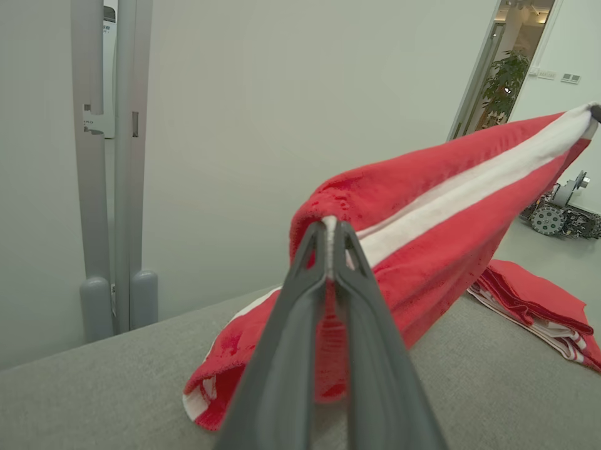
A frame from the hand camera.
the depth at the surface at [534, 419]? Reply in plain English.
Approximately 247 mm.

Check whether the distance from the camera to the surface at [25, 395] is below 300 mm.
Yes.

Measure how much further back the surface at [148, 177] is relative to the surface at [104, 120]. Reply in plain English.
Close to 64 mm.

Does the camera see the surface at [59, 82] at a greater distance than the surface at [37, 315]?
No.

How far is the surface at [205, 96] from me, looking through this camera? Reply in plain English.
About 472 mm from the camera.

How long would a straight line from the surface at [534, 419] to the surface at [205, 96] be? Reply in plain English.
Around 555 mm.

